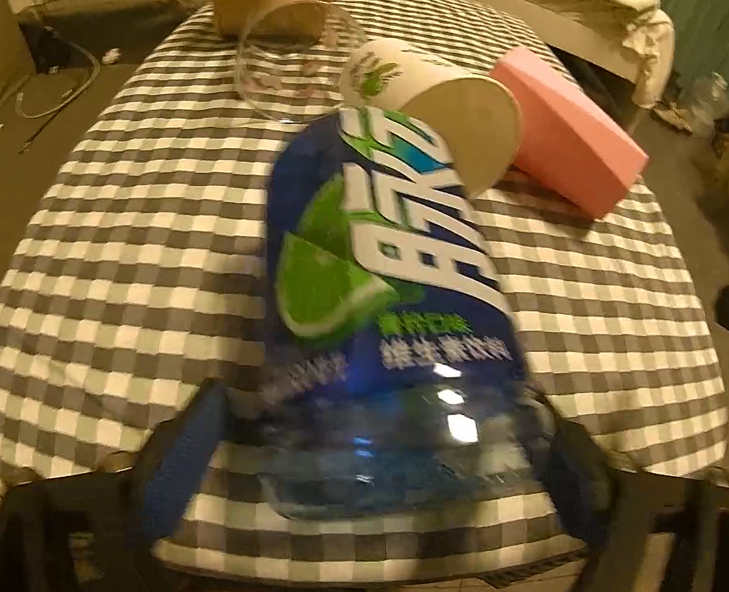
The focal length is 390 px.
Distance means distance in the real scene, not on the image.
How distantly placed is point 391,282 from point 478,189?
0.122 meters

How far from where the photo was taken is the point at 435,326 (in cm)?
7.4

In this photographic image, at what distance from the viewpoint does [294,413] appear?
0.075 m

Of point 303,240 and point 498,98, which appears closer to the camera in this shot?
point 303,240

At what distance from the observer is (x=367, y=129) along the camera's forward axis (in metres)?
0.101

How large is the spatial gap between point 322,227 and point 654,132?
2184mm

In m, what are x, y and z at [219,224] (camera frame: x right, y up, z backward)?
(-0.063, 0.031, -0.158)

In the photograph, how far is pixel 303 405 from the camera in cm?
7.4

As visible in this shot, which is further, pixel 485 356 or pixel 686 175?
pixel 686 175

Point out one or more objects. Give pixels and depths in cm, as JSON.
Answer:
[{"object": "blue bottle", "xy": [384, 276], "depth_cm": 7.8}]

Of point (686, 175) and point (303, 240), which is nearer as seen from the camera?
point (303, 240)

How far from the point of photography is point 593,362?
5.83 inches

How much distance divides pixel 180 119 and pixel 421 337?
0.202 m

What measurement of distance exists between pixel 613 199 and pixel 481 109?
93 mm

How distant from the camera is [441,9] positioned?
0.355 metres

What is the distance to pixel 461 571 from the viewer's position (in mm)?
102

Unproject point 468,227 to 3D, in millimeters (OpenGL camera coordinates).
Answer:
(27, 17, -95)

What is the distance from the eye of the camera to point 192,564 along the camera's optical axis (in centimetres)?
9.3
